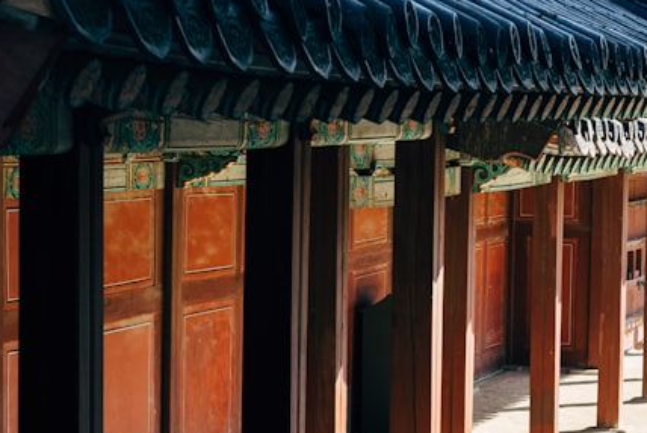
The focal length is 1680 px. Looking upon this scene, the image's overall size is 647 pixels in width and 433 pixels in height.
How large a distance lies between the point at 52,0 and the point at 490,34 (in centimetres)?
265

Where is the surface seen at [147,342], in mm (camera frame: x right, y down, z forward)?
(-1017, 729, 9717)

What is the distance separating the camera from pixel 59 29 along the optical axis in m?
2.88

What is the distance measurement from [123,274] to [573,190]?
9.69 meters

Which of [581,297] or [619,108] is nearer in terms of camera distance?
[619,108]

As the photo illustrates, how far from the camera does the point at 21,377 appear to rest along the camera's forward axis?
13.4 feet

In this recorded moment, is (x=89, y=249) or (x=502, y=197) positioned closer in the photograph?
(x=89, y=249)

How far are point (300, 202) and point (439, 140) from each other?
6.47 ft

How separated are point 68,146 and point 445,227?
5.38m

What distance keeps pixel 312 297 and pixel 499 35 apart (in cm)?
257

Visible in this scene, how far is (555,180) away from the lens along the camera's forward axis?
39.1ft

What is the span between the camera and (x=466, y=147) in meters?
8.86

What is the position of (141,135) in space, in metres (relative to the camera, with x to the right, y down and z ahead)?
(-0.51, -0.23, 4.79)

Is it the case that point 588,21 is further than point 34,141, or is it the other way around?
point 588,21

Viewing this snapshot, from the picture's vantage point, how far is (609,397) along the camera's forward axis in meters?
13.9

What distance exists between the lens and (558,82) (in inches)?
239

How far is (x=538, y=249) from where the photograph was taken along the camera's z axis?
39.2 ft

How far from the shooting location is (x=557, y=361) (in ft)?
38.9

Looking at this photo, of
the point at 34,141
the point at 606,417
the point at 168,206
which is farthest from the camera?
the point at 606,417

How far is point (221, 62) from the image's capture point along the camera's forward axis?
335 centimetres

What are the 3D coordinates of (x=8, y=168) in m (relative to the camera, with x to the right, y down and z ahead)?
(-1.59, -0.24, 8.55)

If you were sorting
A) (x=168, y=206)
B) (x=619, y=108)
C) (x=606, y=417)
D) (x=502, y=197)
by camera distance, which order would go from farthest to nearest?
(x=502, y=197) → (x=606, y=417) → (x=168, y=206) → (x=619, y=108)

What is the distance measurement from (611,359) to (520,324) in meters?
3.91
